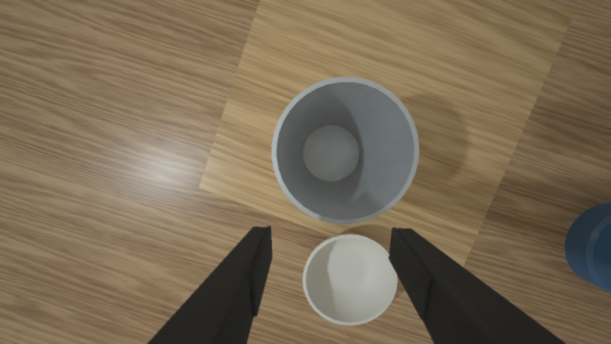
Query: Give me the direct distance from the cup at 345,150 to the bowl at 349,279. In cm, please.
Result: 13.6 cm
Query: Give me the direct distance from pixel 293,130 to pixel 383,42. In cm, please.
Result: 14.2 cm
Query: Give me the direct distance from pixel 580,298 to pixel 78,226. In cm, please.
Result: 54.7 cm
